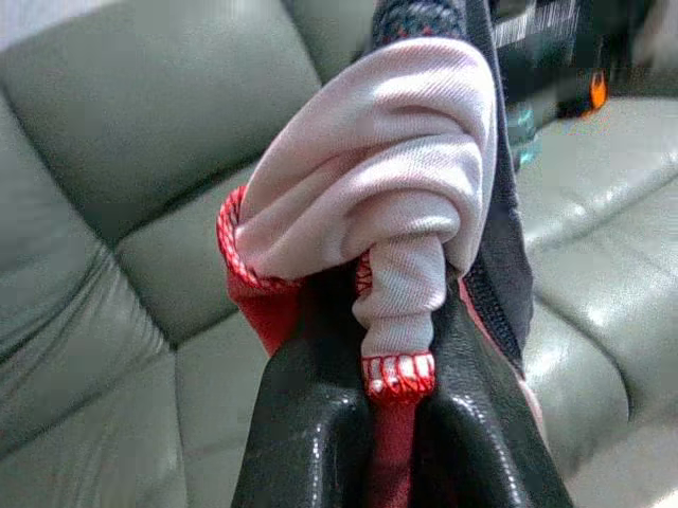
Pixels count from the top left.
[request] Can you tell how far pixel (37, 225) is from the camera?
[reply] 772 mm
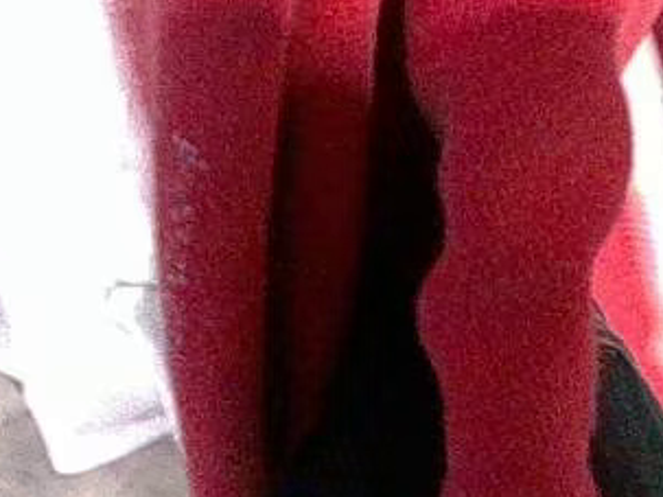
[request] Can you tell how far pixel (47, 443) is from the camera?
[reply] 906 mm
